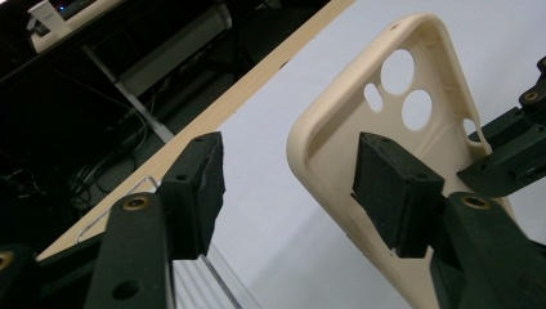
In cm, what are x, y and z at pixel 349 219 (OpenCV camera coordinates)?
(2.7, 2.3, 9.8)

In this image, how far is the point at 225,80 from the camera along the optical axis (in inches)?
69.88

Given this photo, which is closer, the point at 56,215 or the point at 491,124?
the point at 491,124

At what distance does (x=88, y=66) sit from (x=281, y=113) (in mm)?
1545

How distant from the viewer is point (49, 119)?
4.540ft

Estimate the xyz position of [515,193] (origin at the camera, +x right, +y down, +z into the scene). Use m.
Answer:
(0.207, 0.033, 0.236)

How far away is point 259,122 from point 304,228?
0.610 ft

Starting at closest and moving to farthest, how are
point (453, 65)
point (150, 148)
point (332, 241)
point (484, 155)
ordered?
point (453, 65), point (484, 155), point (332, 241), point (150, 148)

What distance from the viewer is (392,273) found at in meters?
0.124

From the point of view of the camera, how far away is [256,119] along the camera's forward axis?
42.4 cm

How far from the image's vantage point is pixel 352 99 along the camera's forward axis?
0.107 m

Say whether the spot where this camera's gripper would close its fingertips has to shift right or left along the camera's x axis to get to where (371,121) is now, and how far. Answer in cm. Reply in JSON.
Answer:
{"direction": "right", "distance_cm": 3.1}

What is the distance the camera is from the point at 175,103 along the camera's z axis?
71.69 inches

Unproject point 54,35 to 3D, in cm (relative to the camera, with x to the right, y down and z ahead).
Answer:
(-79.4, -43.5, 100.9)

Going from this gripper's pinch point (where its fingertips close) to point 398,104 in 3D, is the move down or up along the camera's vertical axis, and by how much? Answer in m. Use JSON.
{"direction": "up", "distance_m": 0.023}

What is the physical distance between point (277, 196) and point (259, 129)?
0.121 m

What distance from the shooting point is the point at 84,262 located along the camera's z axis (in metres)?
0.072

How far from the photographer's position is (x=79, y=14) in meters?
1.014

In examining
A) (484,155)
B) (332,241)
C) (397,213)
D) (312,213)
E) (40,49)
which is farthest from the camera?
(40,49)

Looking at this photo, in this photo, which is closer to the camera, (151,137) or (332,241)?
(332,241)

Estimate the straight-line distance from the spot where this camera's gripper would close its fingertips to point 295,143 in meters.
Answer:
0.019

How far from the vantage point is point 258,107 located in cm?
44.0

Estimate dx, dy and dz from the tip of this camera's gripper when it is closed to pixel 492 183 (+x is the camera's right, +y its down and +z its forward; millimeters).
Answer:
(96, 12, 22)

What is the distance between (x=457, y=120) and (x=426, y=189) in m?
0.081

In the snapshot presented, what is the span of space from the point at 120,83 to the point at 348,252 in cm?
152.9

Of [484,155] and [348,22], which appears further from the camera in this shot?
[348,22]

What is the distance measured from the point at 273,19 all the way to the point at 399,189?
1.163 meters
